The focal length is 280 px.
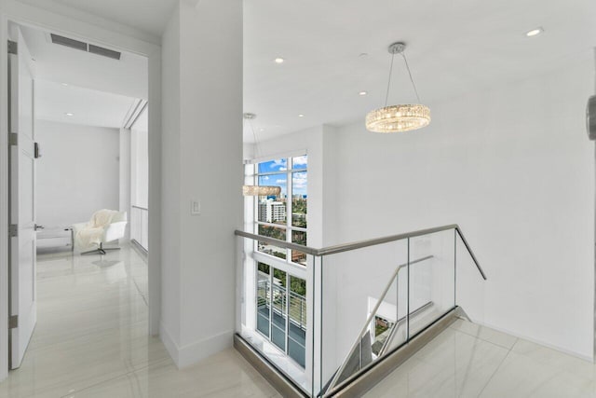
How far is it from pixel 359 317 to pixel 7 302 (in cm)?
271

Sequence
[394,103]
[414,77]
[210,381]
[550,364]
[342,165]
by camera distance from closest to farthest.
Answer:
1. [210,381]
2. [550,364]
3. [414,77]
4. [394,103]
5. [342,165]

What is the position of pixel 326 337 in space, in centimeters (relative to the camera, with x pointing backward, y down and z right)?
(-212, 105, 21)

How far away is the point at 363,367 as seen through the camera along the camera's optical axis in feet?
7.00

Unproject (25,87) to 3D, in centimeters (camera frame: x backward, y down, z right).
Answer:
(-240, -95, -232)

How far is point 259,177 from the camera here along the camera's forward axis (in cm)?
945

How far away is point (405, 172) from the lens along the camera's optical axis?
17.9 feet

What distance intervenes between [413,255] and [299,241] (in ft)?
17.0

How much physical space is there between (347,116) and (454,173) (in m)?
2.40

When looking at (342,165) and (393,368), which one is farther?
(342,165)

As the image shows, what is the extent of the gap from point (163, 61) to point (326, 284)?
2.41 m

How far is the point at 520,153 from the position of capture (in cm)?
402

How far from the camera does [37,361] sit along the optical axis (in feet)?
7.29

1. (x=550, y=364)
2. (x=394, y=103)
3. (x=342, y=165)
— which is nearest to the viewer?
(x=550, y=364)

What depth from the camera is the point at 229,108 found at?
234cm

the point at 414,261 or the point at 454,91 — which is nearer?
the point at 414,261

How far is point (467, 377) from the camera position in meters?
2.18

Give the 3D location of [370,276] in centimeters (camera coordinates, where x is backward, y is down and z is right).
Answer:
(-277, 76, 71)

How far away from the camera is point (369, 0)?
2.40m

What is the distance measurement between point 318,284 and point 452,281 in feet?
7.70

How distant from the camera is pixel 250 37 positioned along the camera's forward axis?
9.72 feet

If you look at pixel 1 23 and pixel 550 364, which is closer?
pixel 1 23

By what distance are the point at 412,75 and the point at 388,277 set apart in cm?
274
